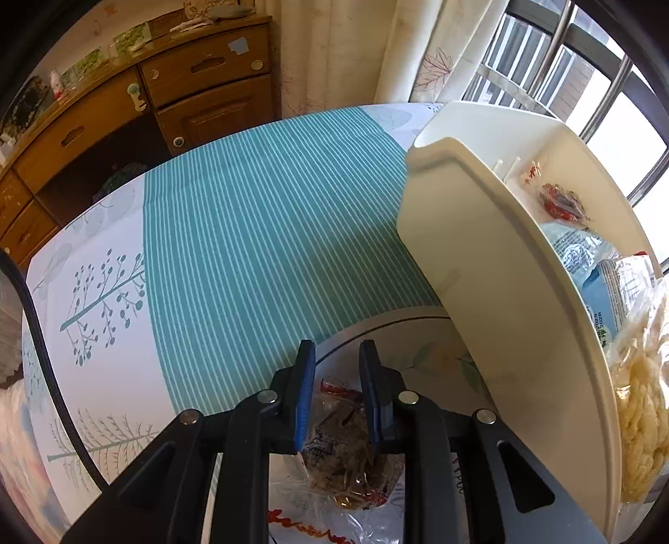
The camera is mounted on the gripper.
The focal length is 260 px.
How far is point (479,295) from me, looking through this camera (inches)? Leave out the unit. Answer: 4.2
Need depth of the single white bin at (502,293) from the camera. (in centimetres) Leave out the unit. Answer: 9.2
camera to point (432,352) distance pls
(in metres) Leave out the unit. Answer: 0.132
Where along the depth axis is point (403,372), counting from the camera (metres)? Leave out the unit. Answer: 0.127
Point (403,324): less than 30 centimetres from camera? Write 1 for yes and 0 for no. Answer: 1
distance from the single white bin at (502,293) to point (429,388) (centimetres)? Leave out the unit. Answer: 6.4
